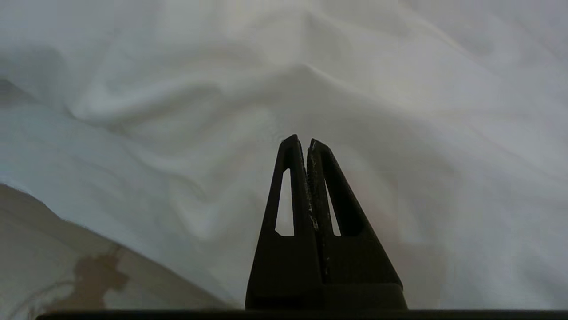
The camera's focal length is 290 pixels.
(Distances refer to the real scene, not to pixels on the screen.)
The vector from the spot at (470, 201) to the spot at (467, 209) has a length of 0.6 cm.
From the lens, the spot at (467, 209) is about 17.1 cm away.
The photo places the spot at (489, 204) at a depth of 17.2 cm.
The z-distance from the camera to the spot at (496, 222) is 16.9 cm.
